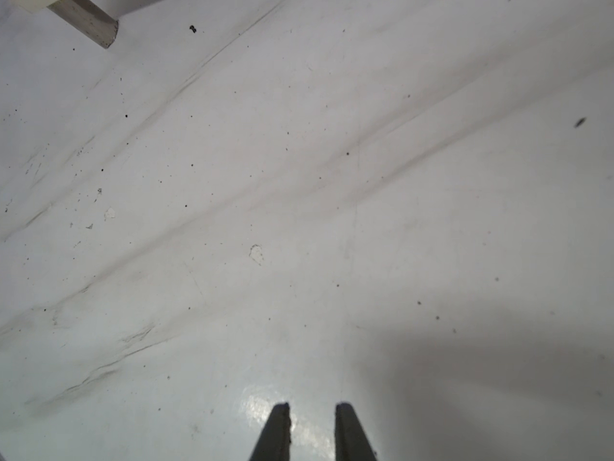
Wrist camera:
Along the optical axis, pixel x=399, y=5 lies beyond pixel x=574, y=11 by 36 millimetres.
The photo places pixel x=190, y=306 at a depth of 174 millimetres.
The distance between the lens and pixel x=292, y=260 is 149 millimetres.
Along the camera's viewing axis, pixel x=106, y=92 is 273 millimetres out.
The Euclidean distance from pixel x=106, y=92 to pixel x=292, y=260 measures 236 millimetres.
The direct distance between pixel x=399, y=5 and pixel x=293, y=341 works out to 149 millimetres.
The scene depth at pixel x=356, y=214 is 138 millimetres.
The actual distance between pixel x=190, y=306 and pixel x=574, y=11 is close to 200 millimetres.
